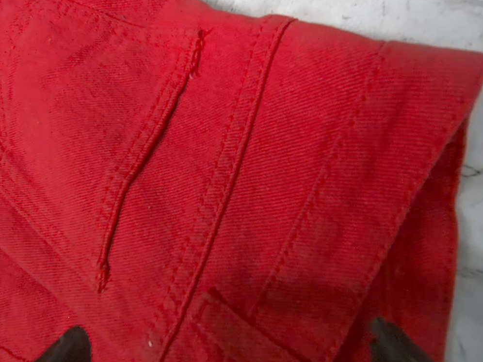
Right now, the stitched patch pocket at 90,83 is 5.3in from the gripper tips.
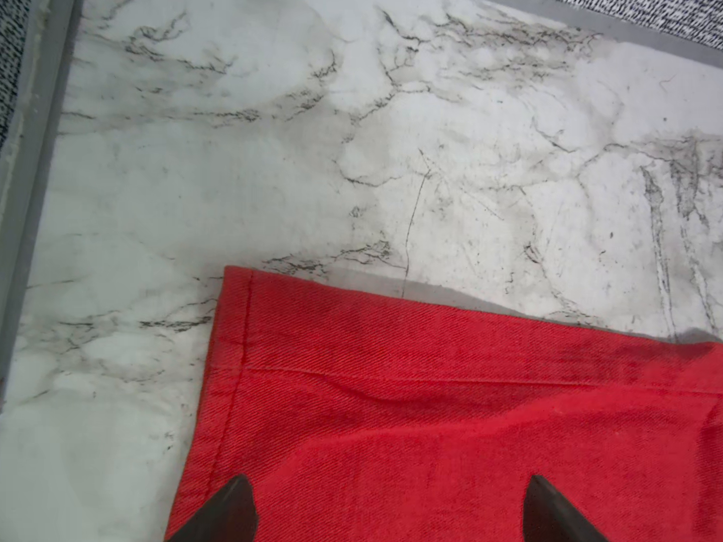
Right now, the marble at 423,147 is 6.7in from the gripper tips.
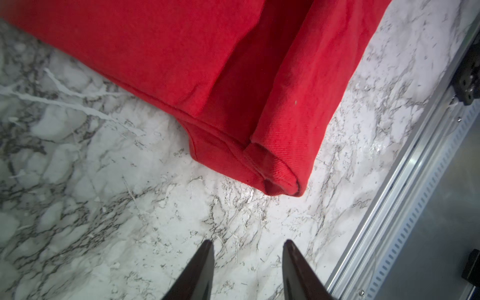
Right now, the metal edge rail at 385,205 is 12.1in from the gripper tips.
